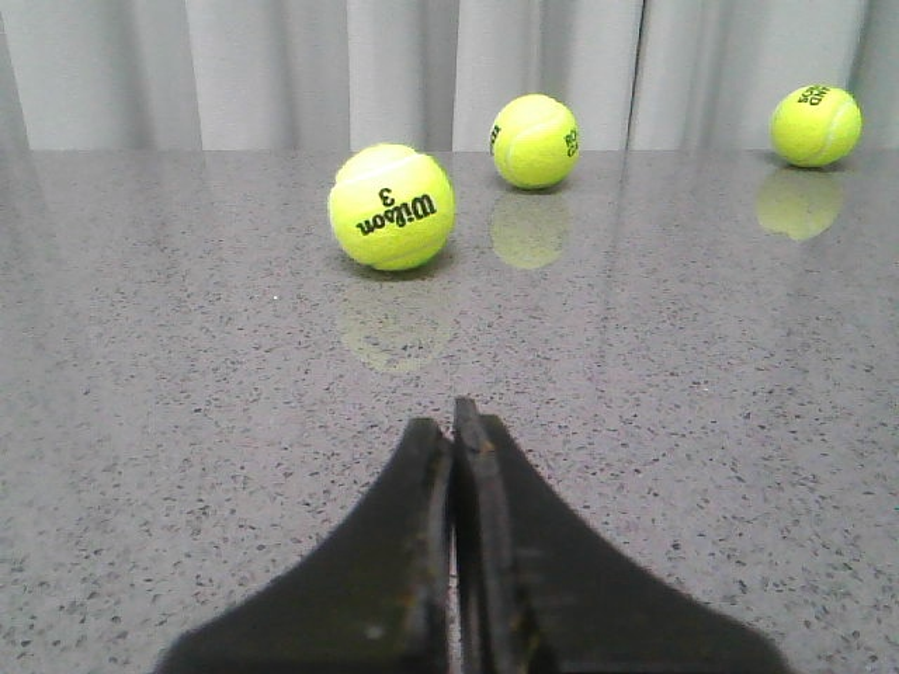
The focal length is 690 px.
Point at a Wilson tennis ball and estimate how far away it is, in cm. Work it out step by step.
Location: (816, 122)
Edge pixels: (816, 84), (816, 166)
Size in the image = 166 − 84 = 82 px
True size ≈ 6.5 cm
Depth = focal length × true size ÷ size in the image = 690 × 6.5 ÷ 82 = 54.7 cm
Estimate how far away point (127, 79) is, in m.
0.632
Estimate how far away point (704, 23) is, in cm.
61.2
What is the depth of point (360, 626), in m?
0.061
